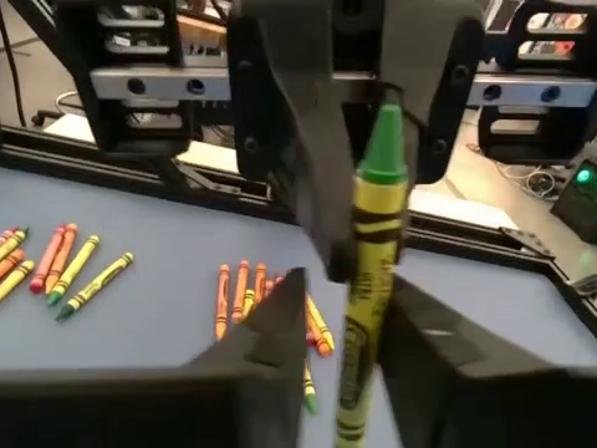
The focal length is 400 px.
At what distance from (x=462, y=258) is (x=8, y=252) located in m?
0.506

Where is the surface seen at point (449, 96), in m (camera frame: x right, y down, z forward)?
(0.048, -0.041, 0.128)

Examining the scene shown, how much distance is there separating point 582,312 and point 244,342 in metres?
0.556

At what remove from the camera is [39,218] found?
1.287ft

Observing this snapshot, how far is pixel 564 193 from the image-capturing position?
319.7 centimetres

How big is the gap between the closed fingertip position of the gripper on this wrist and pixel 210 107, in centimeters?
8.6

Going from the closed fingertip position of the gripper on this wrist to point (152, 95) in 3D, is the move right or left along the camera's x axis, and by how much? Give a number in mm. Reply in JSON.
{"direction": "left", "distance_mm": 61}

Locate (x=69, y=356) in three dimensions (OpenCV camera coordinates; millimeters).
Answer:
(-161, 93, 280)

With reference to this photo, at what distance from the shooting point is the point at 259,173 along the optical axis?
0.469ft

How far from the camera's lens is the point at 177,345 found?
31.2 centimetres

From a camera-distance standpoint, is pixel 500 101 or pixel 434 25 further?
pixel 500 101

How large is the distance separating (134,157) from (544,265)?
569 millimetres

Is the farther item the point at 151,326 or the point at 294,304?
the point at 151,326

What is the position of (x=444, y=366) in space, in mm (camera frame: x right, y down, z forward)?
(22, 22, 62)

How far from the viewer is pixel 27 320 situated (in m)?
0.296

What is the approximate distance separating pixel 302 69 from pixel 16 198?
419mm

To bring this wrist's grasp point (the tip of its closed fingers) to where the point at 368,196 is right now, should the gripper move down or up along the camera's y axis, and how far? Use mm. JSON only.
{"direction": "up", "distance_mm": 23}

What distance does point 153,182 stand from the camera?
1.546 ft

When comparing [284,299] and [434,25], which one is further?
[434,25]

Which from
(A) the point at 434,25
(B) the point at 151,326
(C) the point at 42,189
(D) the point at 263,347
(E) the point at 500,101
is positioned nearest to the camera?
(D) the point at 263,347

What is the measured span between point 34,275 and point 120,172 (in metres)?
0.176

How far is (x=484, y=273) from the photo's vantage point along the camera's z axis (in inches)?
20.50

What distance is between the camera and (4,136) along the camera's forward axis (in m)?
0.463

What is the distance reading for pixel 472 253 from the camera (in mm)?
539

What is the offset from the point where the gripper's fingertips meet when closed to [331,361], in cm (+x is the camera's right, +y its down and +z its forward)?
(1.8, 9.7, 22.9)

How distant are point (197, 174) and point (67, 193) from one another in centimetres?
14.2

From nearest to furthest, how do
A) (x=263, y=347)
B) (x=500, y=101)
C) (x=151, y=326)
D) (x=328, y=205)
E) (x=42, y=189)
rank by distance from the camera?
1. (x=263, y=347)
2. (x=328, y=205)
3. (x=500, y=101)
4. (x=151, y=326)
5. (x=42, y=189)
